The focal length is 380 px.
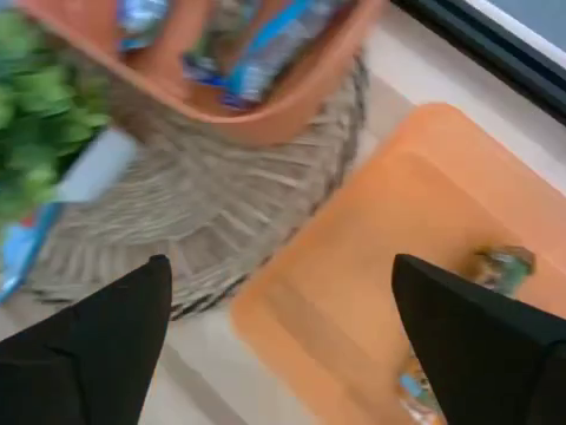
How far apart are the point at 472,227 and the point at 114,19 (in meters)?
0.326

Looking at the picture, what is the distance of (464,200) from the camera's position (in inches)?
11.15

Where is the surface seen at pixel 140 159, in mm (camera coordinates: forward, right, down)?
(306, -116, -43)

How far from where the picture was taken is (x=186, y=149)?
0.303 metres

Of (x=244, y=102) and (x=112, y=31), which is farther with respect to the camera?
(x=112, y=31)

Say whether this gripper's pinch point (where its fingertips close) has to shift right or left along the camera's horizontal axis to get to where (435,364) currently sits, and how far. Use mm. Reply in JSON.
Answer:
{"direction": "right", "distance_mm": 32}

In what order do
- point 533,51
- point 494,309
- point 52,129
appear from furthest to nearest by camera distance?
point 533,51 > point 52,129 > point 494,309

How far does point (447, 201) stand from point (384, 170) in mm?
49

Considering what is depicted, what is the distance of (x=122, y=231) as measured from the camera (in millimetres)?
305

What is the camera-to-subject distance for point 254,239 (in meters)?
0.293

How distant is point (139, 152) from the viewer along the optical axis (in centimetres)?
30.7

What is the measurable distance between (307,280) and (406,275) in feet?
0.623

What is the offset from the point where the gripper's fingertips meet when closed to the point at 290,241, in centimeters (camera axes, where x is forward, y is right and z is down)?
(18.2, 0.2, 0.4)

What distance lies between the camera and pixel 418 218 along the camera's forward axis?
285 millimetres

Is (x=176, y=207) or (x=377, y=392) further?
(x=176, y=207)

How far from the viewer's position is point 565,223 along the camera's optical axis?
10.83 inches

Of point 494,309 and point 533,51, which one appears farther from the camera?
point 533,51

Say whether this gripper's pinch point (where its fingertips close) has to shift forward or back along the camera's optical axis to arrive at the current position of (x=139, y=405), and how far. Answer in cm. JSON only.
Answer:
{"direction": "back", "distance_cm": 2.7}

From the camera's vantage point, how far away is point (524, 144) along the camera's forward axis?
283 mm

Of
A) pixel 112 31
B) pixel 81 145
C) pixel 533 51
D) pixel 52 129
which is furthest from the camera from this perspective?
pixel 112 31

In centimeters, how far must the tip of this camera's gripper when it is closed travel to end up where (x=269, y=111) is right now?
9.2

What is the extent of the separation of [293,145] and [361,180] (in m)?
0.058

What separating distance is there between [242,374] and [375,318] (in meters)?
0.108

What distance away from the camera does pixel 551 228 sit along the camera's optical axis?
276 mm

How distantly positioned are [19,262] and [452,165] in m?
0.343

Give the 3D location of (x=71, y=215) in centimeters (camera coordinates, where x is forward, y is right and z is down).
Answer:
(31.0, -17.8, 0.2)

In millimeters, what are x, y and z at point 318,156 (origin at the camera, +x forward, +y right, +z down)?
(294, 27, -43)
